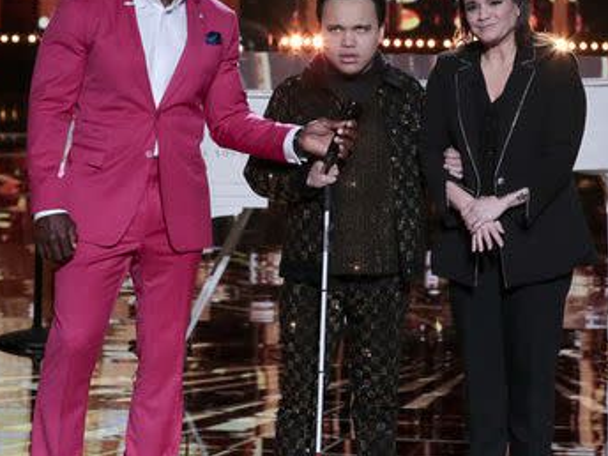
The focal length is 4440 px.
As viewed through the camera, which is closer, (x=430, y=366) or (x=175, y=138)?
(x=175, y=138)

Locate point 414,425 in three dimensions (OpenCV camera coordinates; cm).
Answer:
(28, 50, 1132)

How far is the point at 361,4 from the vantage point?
340 inches

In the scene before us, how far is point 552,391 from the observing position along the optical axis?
8.81m

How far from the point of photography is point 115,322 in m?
14.0

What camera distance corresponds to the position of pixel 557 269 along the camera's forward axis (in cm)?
878

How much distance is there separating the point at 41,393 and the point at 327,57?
2.91 ft

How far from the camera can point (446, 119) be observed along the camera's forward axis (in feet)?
29.0

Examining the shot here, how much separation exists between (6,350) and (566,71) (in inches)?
173

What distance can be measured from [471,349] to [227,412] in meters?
2.62

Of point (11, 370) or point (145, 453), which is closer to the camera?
point (145, 453)

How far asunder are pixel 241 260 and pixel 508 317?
7.87m

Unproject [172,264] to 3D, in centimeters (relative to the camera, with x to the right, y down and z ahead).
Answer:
(-26, 7, 861)

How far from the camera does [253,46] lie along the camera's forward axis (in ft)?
91.9

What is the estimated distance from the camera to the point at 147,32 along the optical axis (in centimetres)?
846

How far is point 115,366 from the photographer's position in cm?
1262

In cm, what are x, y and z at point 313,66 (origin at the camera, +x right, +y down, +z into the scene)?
(2, -32, 886)

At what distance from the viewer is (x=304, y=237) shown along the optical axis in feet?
28.7

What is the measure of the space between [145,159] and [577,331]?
223 inches

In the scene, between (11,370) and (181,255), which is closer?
(181,255)

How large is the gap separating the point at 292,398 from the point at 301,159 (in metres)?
0.51
